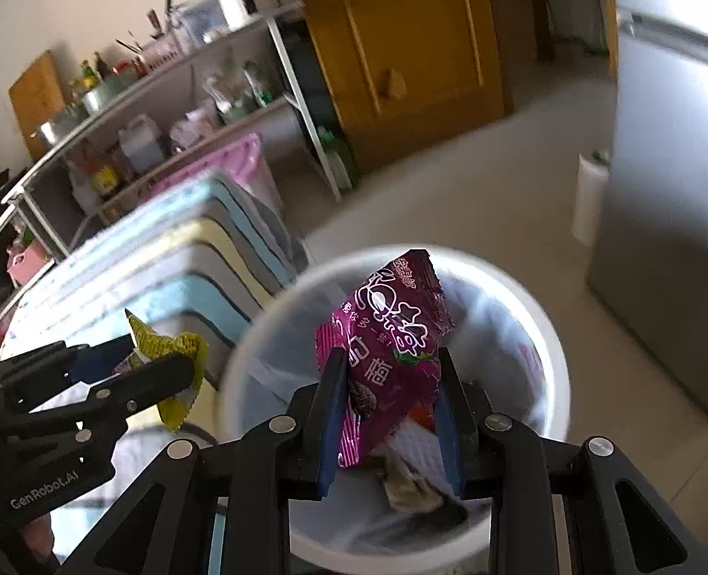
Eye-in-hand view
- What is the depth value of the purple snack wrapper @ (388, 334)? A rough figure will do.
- The purple snack wrapper @ (388, 334) sits about 10cm away.
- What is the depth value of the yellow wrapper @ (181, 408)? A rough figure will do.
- The yellow wrapper @ (181, 408) sits about 15cm away.
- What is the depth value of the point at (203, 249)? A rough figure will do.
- The point at (203, 249) sits about 33cm away.
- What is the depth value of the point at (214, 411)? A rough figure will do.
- The point at (214, 411) sits about 23cm away.
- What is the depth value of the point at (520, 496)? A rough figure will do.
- The point at (520, 496) sits about 5cm away.
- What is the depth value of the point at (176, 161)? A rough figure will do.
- The point at (176, 161) sits about 116cm away.
